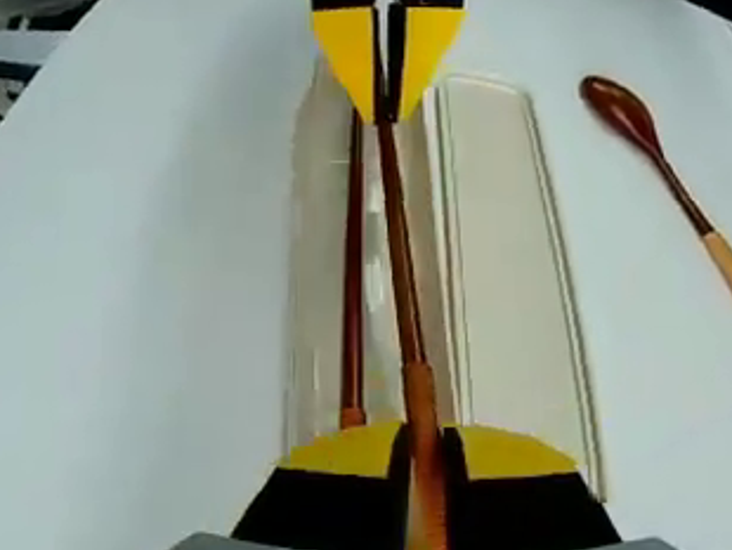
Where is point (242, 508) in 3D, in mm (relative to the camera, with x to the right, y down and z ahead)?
(-43, 79, 150)

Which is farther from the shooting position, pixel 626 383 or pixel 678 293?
pixel 678 293

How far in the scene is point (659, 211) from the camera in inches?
9.44

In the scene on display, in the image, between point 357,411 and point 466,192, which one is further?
point 466,192

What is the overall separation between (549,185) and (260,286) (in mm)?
148

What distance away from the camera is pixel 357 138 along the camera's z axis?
0.228 m

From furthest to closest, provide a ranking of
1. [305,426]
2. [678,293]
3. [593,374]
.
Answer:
[678,293] → [593,374] → [305,426]

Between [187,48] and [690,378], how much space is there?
31.2cm

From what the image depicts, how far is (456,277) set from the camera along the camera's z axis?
203 mm

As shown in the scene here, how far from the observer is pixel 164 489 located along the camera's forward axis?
0.487ft

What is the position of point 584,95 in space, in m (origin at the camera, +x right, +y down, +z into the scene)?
(0.137, -0.112, 0.278)

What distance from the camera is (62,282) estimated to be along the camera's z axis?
0.176 meters

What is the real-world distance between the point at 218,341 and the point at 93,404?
5.5cm

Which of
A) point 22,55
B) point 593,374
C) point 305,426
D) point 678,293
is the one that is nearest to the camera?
point 305,426

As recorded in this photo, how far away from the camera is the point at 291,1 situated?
28.3 cm

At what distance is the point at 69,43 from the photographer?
0.240 meters

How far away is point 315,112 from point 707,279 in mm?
224

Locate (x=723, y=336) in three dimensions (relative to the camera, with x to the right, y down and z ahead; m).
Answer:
(0.179, 0.038, 0.205)

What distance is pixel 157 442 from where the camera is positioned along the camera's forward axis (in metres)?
0.156

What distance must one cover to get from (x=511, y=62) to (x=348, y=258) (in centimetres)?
18.1

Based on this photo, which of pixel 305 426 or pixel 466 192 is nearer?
pixel 305 426

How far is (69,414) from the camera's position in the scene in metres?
0.154

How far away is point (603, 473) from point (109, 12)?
1.194 feet
